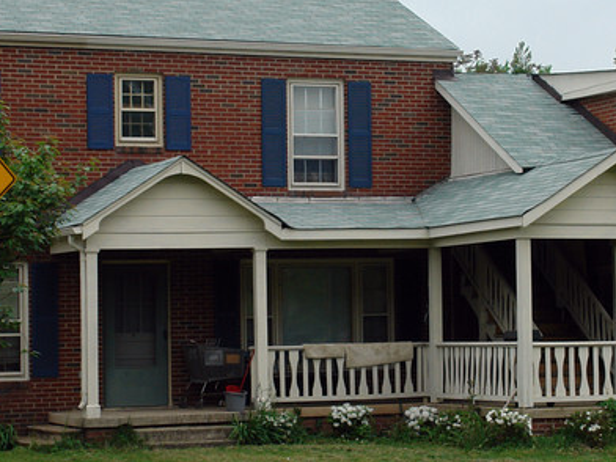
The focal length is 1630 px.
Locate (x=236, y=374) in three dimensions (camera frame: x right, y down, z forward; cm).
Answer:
(-102, 206, 2349)

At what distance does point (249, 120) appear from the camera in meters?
24.7

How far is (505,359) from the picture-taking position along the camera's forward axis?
22189 millimetres

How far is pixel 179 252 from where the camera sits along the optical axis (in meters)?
24.1

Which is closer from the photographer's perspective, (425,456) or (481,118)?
(425,456)

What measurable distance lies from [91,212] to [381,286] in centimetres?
570

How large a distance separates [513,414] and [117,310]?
6.30 m

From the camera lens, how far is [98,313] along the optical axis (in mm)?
23494

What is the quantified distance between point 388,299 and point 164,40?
5.30m

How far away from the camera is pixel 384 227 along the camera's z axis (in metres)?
23.2

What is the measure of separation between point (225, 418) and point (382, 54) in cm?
660

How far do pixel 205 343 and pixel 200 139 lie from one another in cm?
306

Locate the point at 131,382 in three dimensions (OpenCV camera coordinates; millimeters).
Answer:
(-2594, 2226, 24153)

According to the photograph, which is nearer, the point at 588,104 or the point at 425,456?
the point at 425,456

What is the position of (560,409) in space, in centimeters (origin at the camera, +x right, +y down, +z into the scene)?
(335, 237, 2162)

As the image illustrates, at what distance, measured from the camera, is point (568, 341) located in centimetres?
2303

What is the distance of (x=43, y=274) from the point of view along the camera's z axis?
75.9ft

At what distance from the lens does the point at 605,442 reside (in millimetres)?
21321

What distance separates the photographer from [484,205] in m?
22.5

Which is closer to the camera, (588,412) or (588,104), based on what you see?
(588,412)

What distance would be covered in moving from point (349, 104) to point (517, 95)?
3.19 metres
